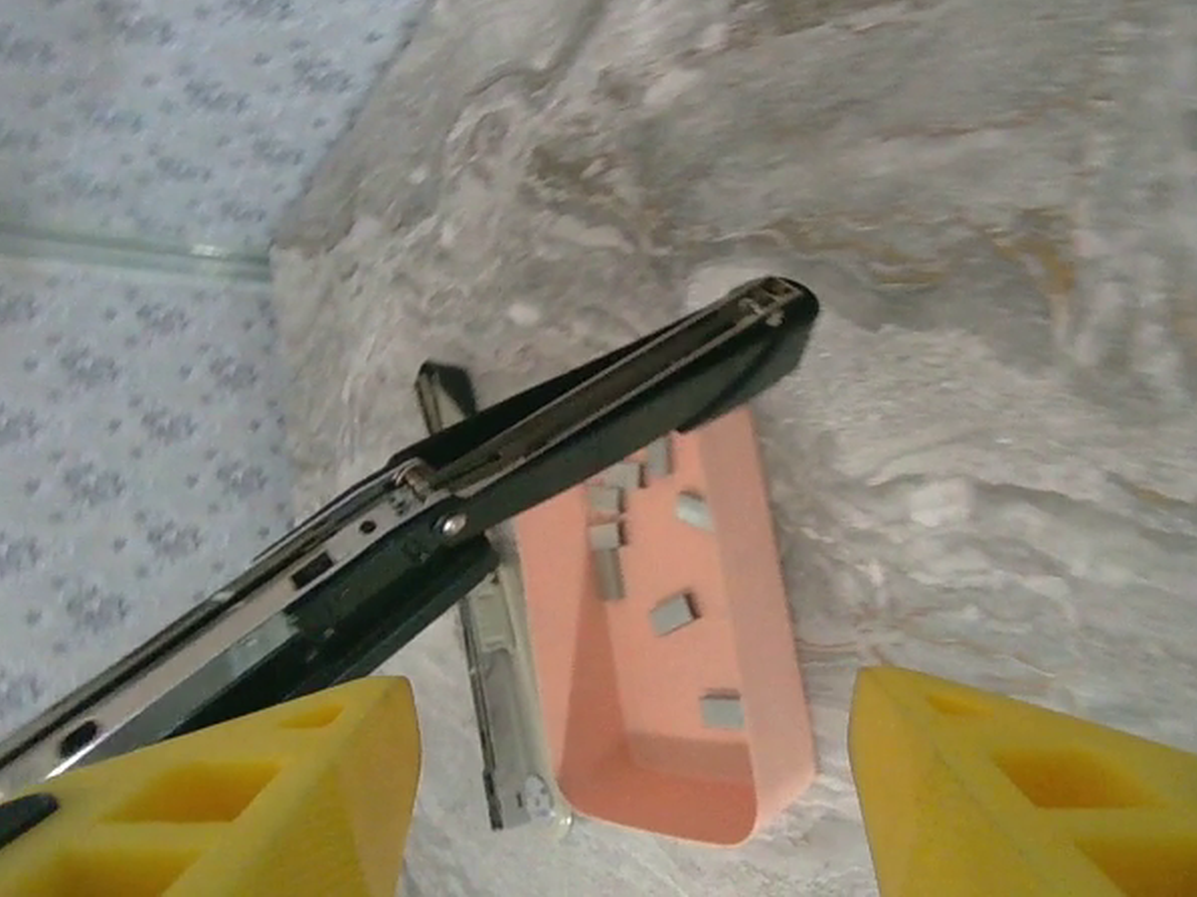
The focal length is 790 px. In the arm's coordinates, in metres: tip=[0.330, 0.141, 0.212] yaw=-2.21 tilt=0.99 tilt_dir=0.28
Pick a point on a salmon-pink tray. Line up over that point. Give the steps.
Salmon-pink tray: at (660, 630)
Where the gripper would land: (1176, 570)
Error right in the picture ≈ -0.206 m
Error up in the picture ≈ -0.041 m
Picture right, in the arm's axes = (cos(yaw), sin(yaw)) = (cos(-2.21), sin(-2.21)) = (-0.597, -0.803)
Picture up, in the arm's axes = (-sin(yaw), cos(yaw)) = (0.803, -0.597)
Move = error right * picture right + error up * picture up = -0.206 * (-0.597, -0.803) + (-0.041) * (0.803, -0.597) = (0.090, 0.190) m
New position = tip + move = (0.330, 0.141) + (0.090, 0.190) = (0.420, 0.331) m
Length of the move = sqrt(0.090^2 + 0.190^2) = 0.210 m
Lined up already (within 0.02 m)? 0.210 >= 0.02, so no
